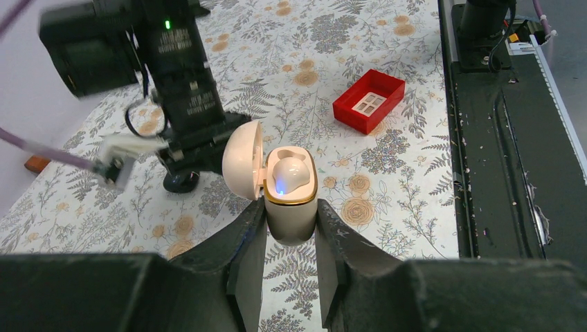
Query: How long is the red box at its longest point?
Result: 0.105 meters
Query: Please compute the straight-line distance between the red box at pixel [361, 115] and the charging case at pixel [247, 173].
Result: 0.338 meters
